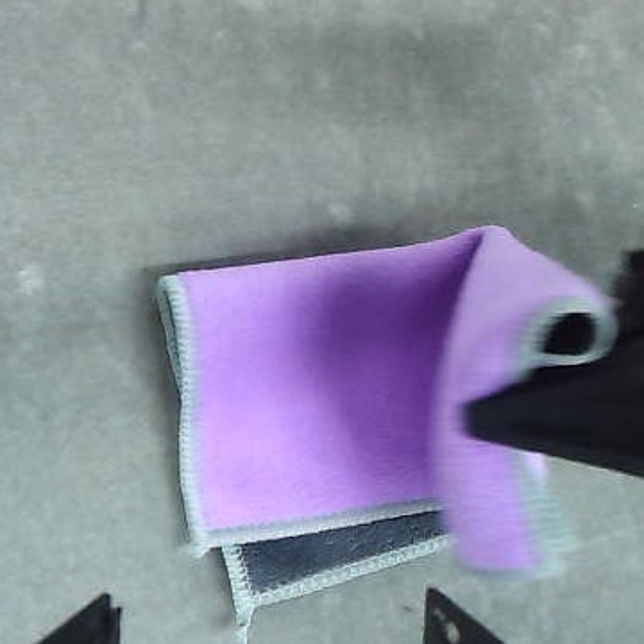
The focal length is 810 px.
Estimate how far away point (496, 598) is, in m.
0.340
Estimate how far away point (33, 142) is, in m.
0.289
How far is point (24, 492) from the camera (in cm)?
27.4
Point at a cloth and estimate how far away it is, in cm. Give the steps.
Position in the image: (321, 401)
Edge pixels: (374, 250), (418, 557)
Size in the image = √((418 − 374)² + (557 − 250)²) = 310 px
Physical size ≈ 12.0 cm
Depth = focal length × physical size ÷ size in the image = 810 × 12.0 ÷ 310 = 31.4 cm
